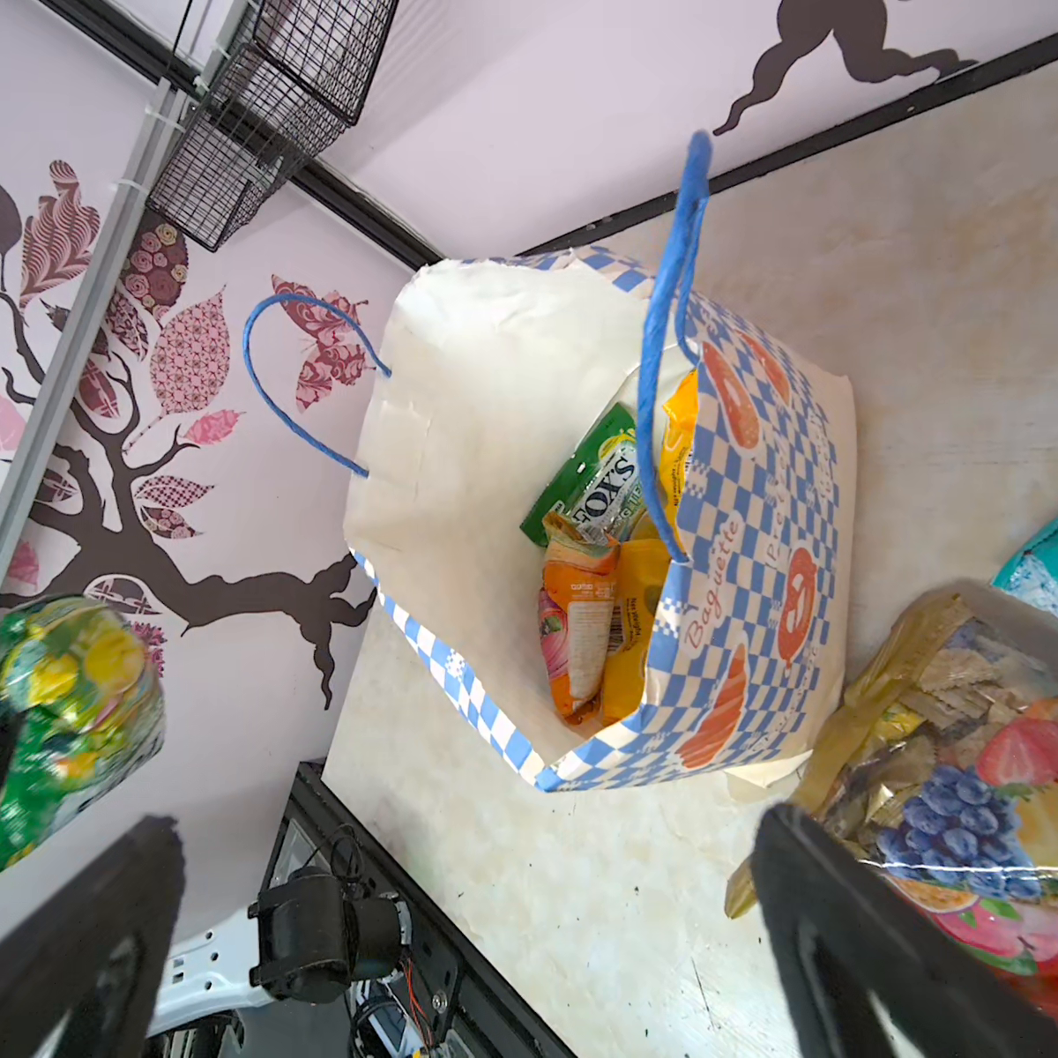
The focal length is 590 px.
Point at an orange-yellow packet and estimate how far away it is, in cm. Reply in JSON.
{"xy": [575, 600], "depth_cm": 42.5}
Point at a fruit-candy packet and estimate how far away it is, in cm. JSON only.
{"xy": [1046, 828], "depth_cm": 23.7}
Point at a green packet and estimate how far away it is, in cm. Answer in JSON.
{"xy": [592, 490], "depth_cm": 52.2}
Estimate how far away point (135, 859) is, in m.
0.084
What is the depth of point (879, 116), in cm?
49.5
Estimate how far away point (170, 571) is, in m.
0.737
